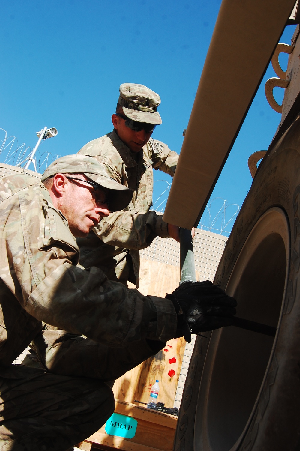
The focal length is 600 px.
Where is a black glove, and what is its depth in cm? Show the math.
Location: (201, 307)
Opposite edges: (175, 309), (236, 306)
Size in pixels = √((236 − 175)² + (309 − 306)²) = 61 px
Actual size ≈ 15.0 cm
Distance from the camera = focal length × actual size / size in pixels = 600 × 15.0 / 61 = 147.5 cm
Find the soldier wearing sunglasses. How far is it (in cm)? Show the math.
Location: (134, 175)
Opposite edges: (119, 279), (141, 85)
Size in pixels = √((141 − 119)² + (279 − 85)²) = 195 px
Actual size ≈ 77.1 cm
Distance from the camera = focal length × actual size / size in pixels = 600 × 77.1 / 195 = 237.2 cm
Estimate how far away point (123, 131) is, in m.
2.385
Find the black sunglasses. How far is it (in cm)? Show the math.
Location: (97, 189)
Opposite edges: (66, 175), (109, 201)
Size in pixels = √((109 − 66)² + (201 − 175)²) = 50 px
Actual size ≈ 14.7 cm
Distance from the camera = focal length × actual size / size in pixels = 600 × 14.7 / 50 = 176.4 cm
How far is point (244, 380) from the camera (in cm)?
171.2
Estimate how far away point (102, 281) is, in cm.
148.2
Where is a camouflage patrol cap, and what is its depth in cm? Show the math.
Location: (93, 174)
Opposite edges: (56, 159), (130, 199)
Size in pixels = √((130 − 56)² + (199 − 159)²) = 84 px
Actual size ≈ 24.5 cm
Distance from the camera = focal length × actual size / size in pixels = 600 × 24.5 / 84 = 175.0 cm
